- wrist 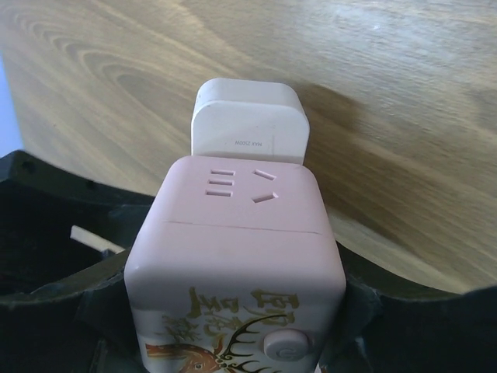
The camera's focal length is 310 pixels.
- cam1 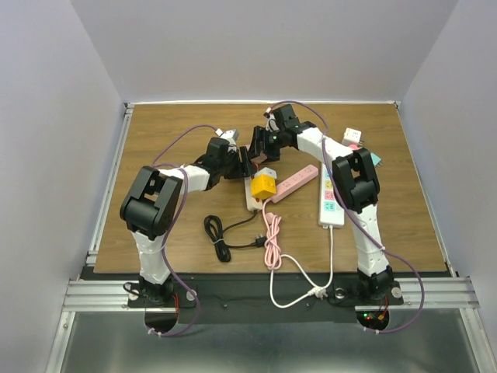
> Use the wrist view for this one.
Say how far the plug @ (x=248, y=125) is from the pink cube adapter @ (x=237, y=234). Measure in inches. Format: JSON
{"answer_in": 1.9}
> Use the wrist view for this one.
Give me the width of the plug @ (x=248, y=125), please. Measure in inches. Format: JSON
{"answer_in": 1.7}
